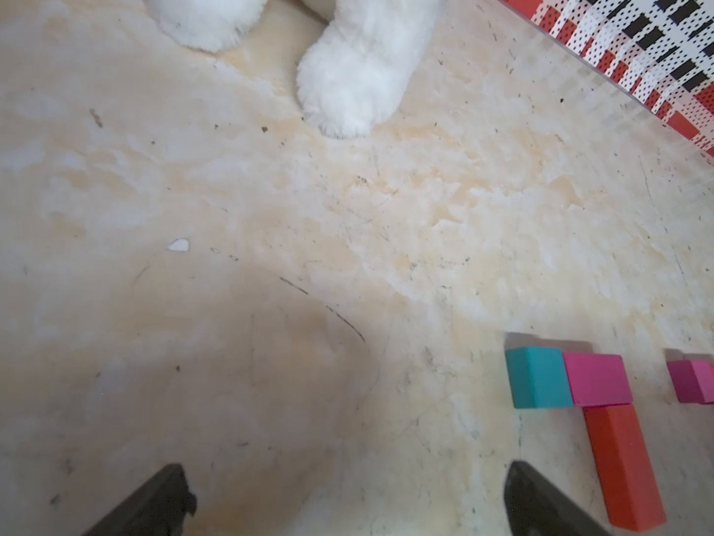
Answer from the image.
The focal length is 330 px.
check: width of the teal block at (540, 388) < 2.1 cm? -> no
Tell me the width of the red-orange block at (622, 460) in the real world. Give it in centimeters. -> It measures about 3 cm.
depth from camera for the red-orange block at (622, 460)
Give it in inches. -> Roughly 7 in from the viewpoint.
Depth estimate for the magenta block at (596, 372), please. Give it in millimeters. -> Roughly 198 mm.
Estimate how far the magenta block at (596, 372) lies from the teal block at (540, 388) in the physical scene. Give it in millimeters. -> Best guess: 53 mm.
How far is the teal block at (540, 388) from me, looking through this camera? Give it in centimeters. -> Around 17 cm.
